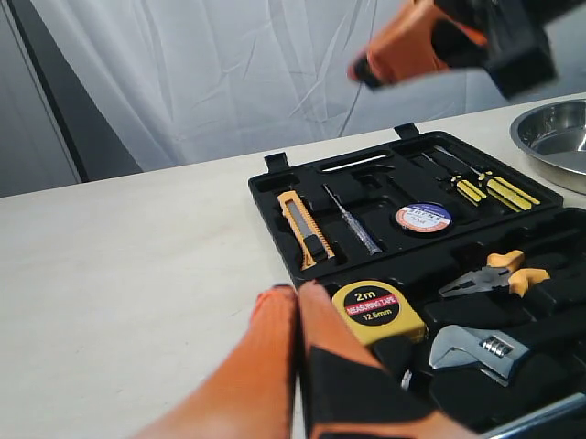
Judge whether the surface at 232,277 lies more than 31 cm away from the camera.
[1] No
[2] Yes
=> [2]
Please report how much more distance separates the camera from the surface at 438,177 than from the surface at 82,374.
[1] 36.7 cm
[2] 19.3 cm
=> [2]
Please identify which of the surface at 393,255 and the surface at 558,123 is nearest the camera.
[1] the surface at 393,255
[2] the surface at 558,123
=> [1]
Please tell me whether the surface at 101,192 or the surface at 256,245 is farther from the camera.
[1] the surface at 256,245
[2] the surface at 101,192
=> [2]
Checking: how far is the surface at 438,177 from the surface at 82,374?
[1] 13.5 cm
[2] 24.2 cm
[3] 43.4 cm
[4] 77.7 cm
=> [3]
